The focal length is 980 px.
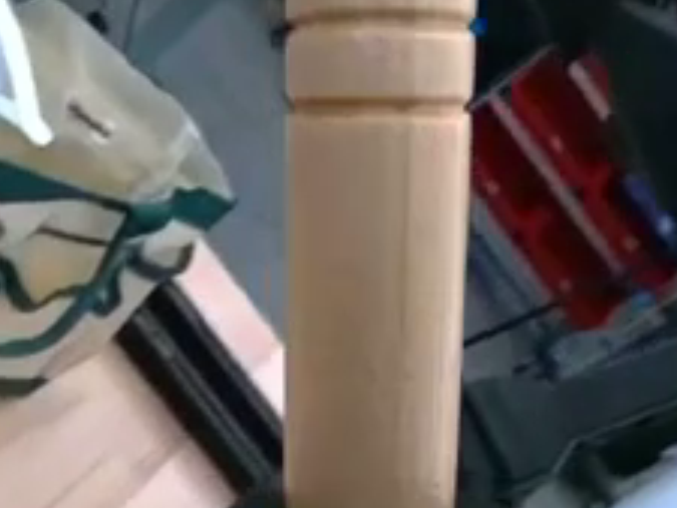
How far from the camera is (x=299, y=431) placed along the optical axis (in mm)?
95

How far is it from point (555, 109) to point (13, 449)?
13.421 ft

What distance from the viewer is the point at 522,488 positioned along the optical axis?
55.0 centimetres

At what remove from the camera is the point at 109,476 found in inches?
20.10

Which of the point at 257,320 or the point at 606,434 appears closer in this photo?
the point at 606,434

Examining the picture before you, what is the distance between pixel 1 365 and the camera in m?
0.45

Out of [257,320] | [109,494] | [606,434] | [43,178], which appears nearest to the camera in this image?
[43,178]

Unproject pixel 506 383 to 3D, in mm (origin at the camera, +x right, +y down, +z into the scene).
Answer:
(98, 77, 573)

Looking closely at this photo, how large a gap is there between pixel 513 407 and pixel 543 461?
0.04m

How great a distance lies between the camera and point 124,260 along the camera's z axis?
429 millimetres

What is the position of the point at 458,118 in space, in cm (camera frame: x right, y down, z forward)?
(1.1, -1.2, 9.2)

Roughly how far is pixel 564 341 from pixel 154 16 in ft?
9.03

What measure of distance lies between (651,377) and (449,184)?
1.762 ft

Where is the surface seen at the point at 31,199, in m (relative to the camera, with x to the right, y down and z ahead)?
(-0.118, -0.020, 0.372)

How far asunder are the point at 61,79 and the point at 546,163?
4035 millimetres

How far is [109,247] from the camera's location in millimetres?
415

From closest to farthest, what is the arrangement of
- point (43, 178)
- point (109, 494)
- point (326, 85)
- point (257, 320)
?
point (326, 85) → point (43, 178) → point (109, 494) → point (257, 320)

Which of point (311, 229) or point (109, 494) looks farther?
point (109, 494)

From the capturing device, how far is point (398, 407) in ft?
0.30

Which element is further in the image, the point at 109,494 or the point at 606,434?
the point at 606,434

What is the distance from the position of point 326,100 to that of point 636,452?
4199 millimetres

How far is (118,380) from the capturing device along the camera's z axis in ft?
1.87

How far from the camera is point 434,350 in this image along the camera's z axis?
93 mm
